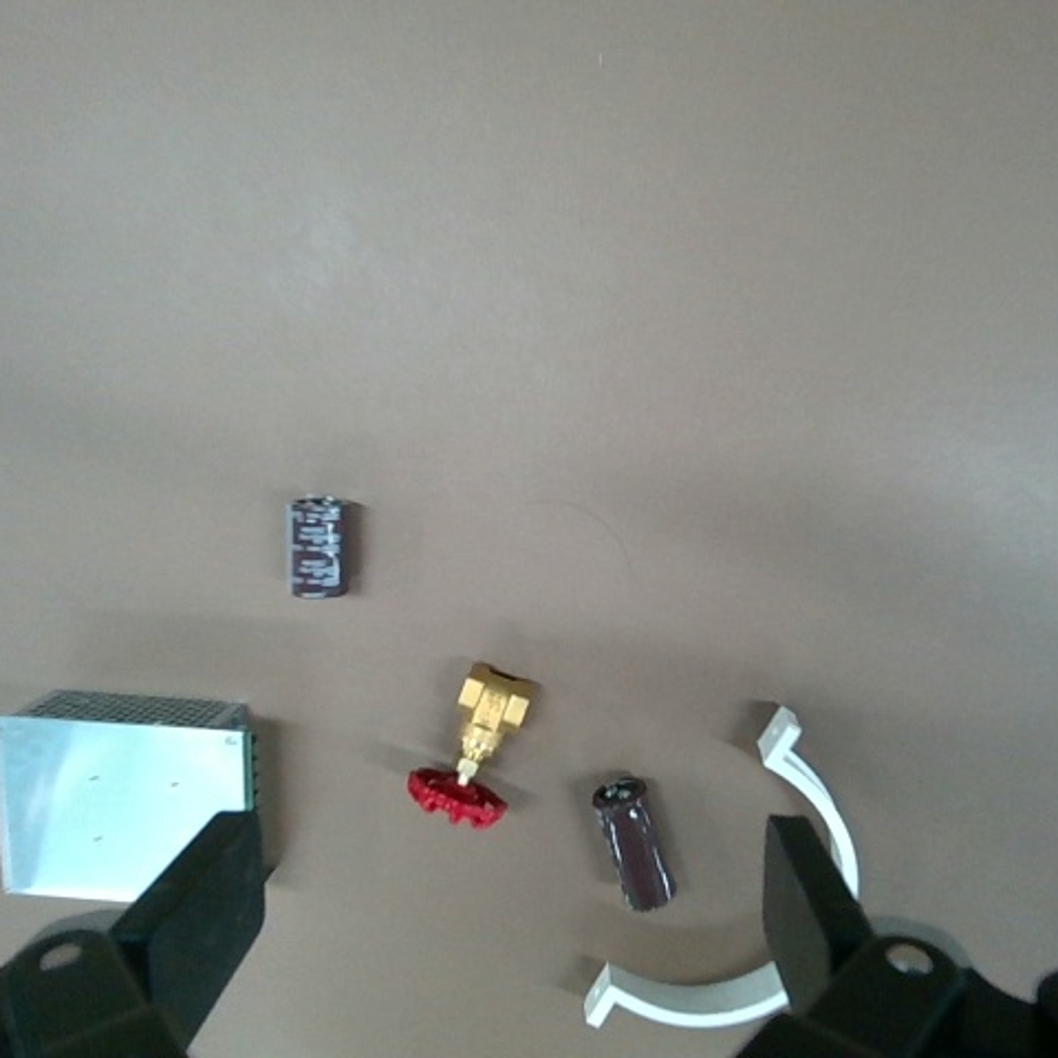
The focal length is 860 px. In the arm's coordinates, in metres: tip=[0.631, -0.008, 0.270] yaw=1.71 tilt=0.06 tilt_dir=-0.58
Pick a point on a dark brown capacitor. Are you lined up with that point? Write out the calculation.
Dark brown capacitor: pixel (620, 803)
Going straight down, the gripper lands at: (568, 588)
Error right in the image ≈ 0.025 m
Error up in the image ≈ -0.109 m
Image right, in the arm's axes = (cos(yaw), sin(yaw)) = (cos(1.71), sin(1.71)) = (-0.139, 0.990)
Image up, in the arm's axes = (-sin(yaw), cos(yaw)) = (-0.990, -0.139)
Move = error right × image right + error up × image up = 0.025 × (-0.139, 0.990) + (-0.109) × (-0.990, -0.139) = (0.104, 0.040) m
New position = tip + move = (0.631, -0.008) + (0.104, 0.040) = (0.735, 0.032) m
Distance to move = √(0.104² + 0.040²) = 0.111 m
Lined up (within 0.02 m)? 0.111 ≥ 0.02, so no
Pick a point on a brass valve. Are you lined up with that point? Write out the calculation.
Brass valve: pixel (494, 699)
Going straight down, the gripper lands at: (568, 588)
Error right in the image ≈ -0.037 m
Error up in the image ≈ -0.052 m
Image right, in the arm's axes = (cos(yaw), sin(yaw)) = (cos(1.71), sin(1.71)) = (-0.139, 0.990)
Image up, in the arm's axes = (-sin(yaw), cos(yaw)) = (-0.990, -0.139)
Move = error right × image right + error up × image up = -0.037 × (-0.139, 0.990) + (-0.052) × (-0.990, -0.139) = (0.057, -0.029) m
New position = tip + move = (0.631, -0.008) + (0.057, -0.029) = (0.688, -0.037) m
Distance to move = √(0.057² + (-0.029)²) = 0.064 m
Lined up (within 0.02 m)? 0.064 ≥ 0.02, so no
